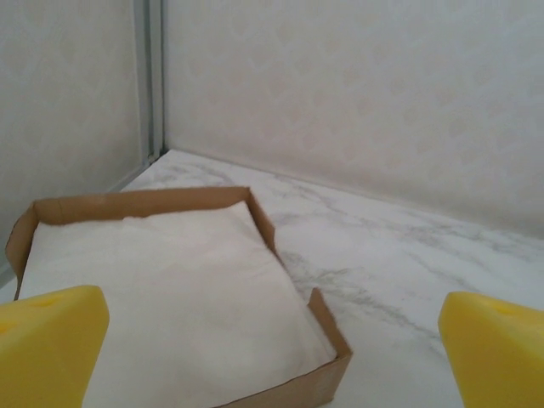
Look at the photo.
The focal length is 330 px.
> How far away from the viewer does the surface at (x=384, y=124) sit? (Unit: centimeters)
I'd estimate 47.0 cm.
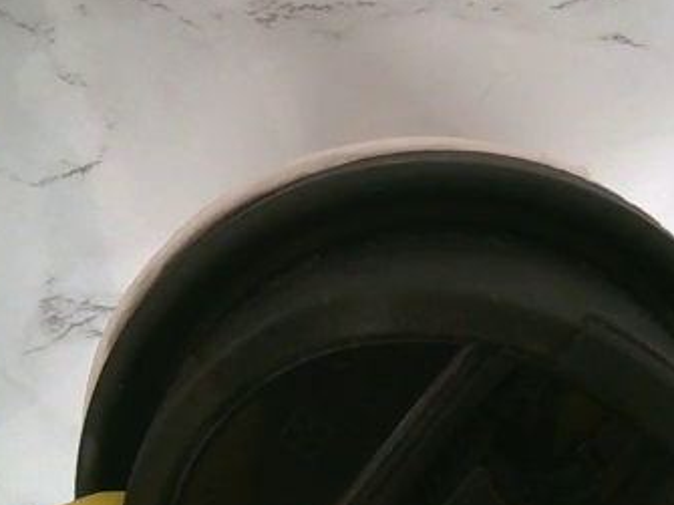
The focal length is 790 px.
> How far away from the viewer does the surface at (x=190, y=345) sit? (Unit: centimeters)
I'd estimate 9.2 cm.
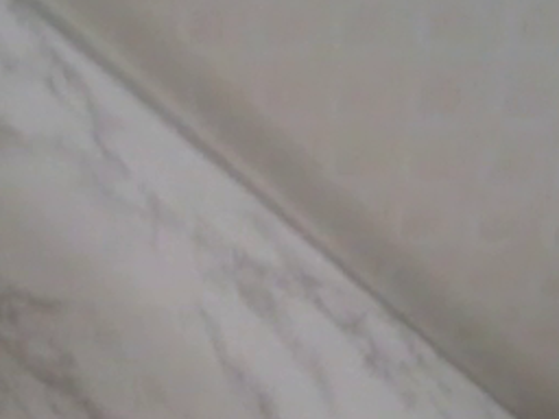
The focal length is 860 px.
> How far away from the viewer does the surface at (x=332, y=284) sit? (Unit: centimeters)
I'd estimate 57.7 cm.
